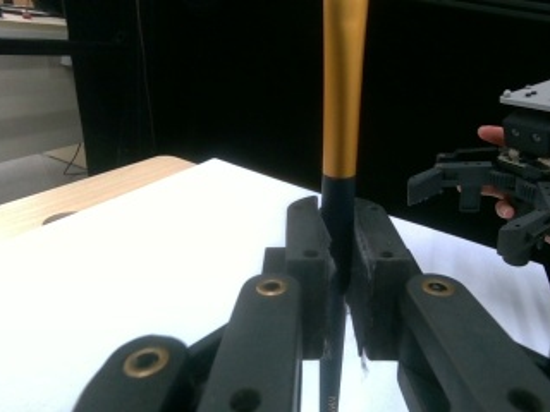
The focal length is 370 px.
does the spot at pixel (525, 114) sit further than 0.18 m away from the lens
[A] Yes
[B] No
Answer: [A] Yes
Does the gap between the lens and the spot at pixel (212, 84) exceed 0.7 m?
[A] Yes
[B] No
Answer: [A] Yes
camera to the spot at pixel (537, 184) distance pls
[A] 0.47 m
[B] 0.11 m
[C] 0.29 m
[D] 0.18 m
Answer: [C] 0.29 m
depth of the spot at pixel (140, 23)
[A] 1.28 m
[B] 2.72 m
Answer: [A] 1.28 m
Could you estimate how far the spot at pixel (100, 54) is from the camera?
[A] 2.31 m
[B] 4.32 m
[C] 1.23 m
[D] 0.66 m
Answer: [C] 1.23 m
If you measured straight from the spot at pixel (282, 146) to the spot at pixel (537, 184) with a ruler, what would you get?
[A] 1.05 m
[B] 1.98 m
Answer: [A] 1.05 m
